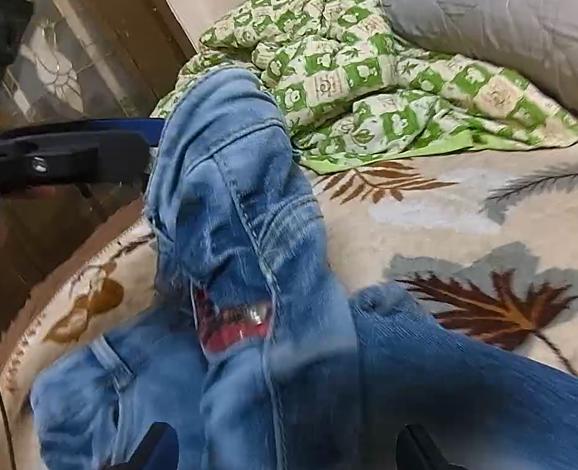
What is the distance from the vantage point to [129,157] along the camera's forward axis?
11.2 cm

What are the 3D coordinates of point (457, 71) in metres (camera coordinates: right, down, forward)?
(0.200, -0.210, 0.403)

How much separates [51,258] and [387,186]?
2.958 feet

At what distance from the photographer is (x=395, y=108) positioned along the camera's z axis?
1.360 feet

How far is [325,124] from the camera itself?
45.3 cm

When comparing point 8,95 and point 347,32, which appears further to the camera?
point 8,95

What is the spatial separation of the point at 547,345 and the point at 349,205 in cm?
22.5

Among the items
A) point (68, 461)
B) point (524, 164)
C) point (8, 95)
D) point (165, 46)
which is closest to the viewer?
point (68, 461)

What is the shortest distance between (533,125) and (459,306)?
0.267 m

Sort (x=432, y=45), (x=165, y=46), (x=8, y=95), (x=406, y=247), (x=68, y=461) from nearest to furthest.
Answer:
(x=68, y=461), (x=406, y=247), (x=432, y=45), (x=8, y=95), (x=165, y=46)

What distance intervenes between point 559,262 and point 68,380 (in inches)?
13.60

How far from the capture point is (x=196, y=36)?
1095 millimetres

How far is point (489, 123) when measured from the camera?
1.240ft

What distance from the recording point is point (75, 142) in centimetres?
10.2

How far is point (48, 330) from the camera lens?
0.393m

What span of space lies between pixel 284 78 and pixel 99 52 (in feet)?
2.545

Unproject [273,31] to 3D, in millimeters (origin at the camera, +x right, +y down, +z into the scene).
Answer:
(-24, -343, 567)

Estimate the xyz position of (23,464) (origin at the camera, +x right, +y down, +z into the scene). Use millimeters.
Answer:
(-248, 192, 235)

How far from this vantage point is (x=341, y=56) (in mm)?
430

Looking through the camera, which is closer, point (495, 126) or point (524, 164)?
point (524, 164)

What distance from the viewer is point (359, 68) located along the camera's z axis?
416mm

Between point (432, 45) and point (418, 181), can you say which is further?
point (432, 45)

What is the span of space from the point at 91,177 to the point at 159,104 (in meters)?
0.591
